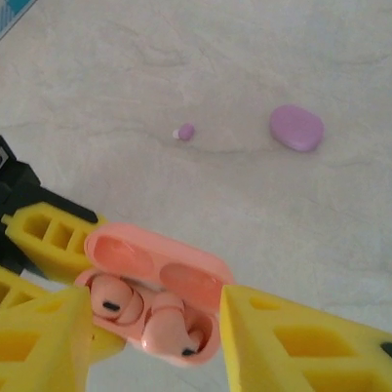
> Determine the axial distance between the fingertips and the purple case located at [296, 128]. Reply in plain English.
That'd be 32.6 centimeters.
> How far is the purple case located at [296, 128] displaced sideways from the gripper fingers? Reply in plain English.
Approximately 16.0 centimeters to the right.
